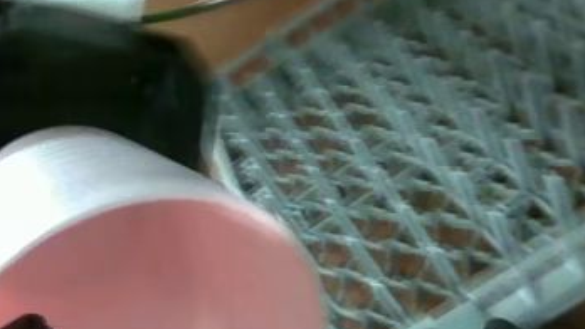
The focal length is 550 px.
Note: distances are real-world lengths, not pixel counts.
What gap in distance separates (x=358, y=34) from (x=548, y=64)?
26.3 centimetres

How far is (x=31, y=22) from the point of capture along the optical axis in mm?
161

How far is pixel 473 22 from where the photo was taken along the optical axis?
0.69 meters

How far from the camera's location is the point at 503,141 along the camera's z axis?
0.57 meters

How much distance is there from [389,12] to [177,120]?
0.65 m

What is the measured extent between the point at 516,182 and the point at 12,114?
47.5 cm

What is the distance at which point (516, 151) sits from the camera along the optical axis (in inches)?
21.87

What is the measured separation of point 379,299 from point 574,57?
1.085 feet

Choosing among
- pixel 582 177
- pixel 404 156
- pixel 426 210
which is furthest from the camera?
pixel 404 156

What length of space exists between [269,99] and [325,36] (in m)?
0.12

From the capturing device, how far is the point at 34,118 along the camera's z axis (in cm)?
17.2

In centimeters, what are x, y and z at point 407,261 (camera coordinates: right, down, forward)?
(11.1, 9.3, 54.0)

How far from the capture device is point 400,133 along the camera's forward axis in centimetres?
63.7

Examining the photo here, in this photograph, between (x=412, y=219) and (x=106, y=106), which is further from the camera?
(x=412, y=219)

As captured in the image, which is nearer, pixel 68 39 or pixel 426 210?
pixel 68 39

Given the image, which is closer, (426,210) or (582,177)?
(582,177)

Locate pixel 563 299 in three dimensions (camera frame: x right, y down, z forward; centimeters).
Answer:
(20.2, 10.1, 42.1)

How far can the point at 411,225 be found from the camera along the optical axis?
0.56 m

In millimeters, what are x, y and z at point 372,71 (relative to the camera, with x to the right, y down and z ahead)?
(105, -124, 725)

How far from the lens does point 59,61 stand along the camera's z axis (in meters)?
0.17

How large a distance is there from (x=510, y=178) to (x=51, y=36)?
47.4 centimetres

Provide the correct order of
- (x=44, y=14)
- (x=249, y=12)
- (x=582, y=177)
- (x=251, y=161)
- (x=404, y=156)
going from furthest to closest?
(x=249, y=12) → (x=251, y=161) → (x=404, y=156) → (x=582, y=177) → (x=44, y=14)

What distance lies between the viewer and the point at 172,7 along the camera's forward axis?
85.4 centimetres
